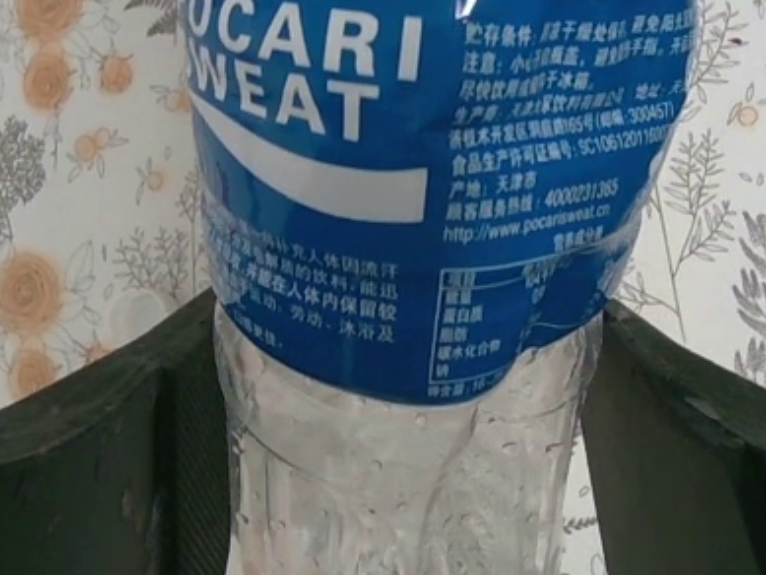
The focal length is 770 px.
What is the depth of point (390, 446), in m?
0.096
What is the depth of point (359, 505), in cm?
10.3
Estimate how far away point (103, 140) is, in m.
0.375
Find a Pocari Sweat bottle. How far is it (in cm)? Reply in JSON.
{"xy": [438, 10], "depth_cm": 7.1}
